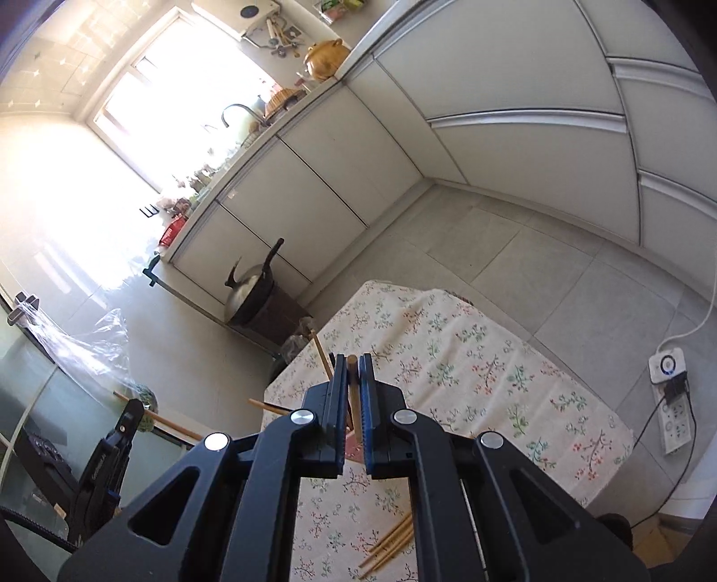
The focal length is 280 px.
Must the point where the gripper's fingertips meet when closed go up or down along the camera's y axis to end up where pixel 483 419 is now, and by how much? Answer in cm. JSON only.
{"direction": "down", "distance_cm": 13.4}

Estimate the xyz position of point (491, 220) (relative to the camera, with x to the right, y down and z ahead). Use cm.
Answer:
(51.8, -28.6, 92.7)

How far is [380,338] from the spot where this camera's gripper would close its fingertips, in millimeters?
433

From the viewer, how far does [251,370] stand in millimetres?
1150

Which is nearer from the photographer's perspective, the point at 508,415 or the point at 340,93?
the point at 508,415

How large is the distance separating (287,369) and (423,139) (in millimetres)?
999

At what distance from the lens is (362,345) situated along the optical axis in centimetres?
58.5

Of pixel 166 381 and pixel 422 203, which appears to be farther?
pixel 422 203

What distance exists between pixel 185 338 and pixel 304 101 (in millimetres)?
1128

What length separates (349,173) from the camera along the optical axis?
1227mm

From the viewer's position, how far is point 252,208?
1.176 metres

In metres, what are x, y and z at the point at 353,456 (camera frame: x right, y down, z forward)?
(-0.001, 0.200, 0.302)

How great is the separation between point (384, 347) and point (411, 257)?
0.685 meters

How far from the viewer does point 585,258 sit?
1.854 ft

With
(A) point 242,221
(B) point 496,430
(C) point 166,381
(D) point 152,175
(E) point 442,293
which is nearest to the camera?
(B) point 496,430

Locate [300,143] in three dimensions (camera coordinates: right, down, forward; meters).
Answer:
(-0.246, -0.691, 1.098)

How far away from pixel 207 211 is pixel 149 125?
1.144 metres

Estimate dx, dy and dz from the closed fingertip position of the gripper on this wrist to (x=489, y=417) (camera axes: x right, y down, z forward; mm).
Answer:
(183, 129, 189)

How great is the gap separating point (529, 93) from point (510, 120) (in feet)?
0.418

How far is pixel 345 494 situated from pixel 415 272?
2.789 feet

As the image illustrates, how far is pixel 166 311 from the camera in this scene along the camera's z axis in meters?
0.933

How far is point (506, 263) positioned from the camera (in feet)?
2.540

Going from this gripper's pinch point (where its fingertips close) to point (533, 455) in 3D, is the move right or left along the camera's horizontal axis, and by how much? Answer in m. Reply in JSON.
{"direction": "right", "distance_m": 0.218}

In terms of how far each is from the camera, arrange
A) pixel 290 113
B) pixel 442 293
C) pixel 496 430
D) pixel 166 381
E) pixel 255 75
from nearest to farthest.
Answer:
pixel 496 430
pixel 442 293
pixel 166 381
pixel 290 113
pixel 255 75

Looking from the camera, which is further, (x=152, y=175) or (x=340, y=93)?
(x=152, y=175)

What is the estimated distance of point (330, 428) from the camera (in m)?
0.074

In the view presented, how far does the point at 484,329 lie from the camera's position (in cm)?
41.1
